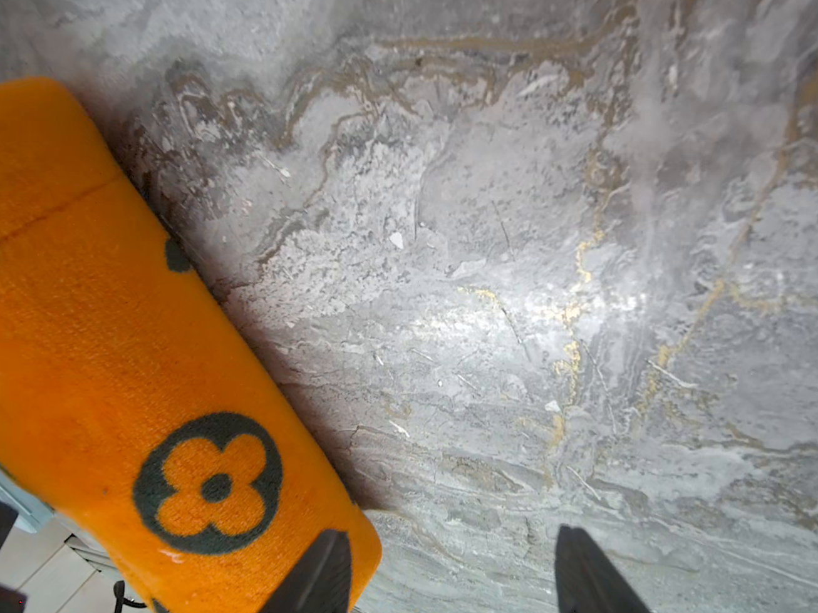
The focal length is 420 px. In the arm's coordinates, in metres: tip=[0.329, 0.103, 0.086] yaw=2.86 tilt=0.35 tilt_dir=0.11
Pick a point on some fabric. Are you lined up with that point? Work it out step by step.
Fabric: at (61, 343)
Going straight down, the gripper lands at: (531, 342)
Error right in the picture ~ -0.156 m
Error up in the picture ~ 0.004 m
Picture right, in the arm's axes = (cos(yaw), sin(yaw)) = (cos(2.86), sin(2.86)) = (-0.961, 0.278)
Picture up, in the arm's axes = (-sin(yaw), cos(yaw)) = (-0.278, -0.961)
Move = error right * picture right + error up * picture up = -0.156 * (-0.961, 0.278) + 0.004 * (-0.278, -0.961) = (0.149, -0.047) m
Goal = tip + move = (0.329, 0.103) + (0.149, -0.047) = (0.478, 0.056) m
Length of the move = sqrt(0.149**2 + (-0.047)**2) = 0.156 m
Lined up (within 0.02 m)? 0.156 >= 0.02, so no
